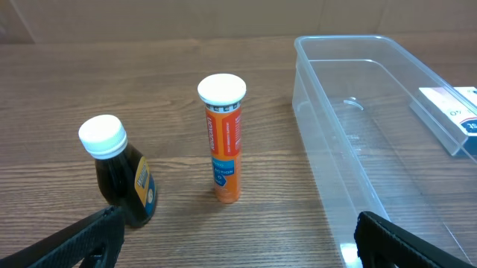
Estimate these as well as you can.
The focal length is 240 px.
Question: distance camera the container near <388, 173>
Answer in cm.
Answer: 28.2 cm

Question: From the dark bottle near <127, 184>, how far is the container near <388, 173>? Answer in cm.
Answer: 28.0 cm

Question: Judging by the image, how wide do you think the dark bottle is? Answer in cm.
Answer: 4.2 cm

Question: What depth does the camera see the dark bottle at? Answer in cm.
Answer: 19.6 cm

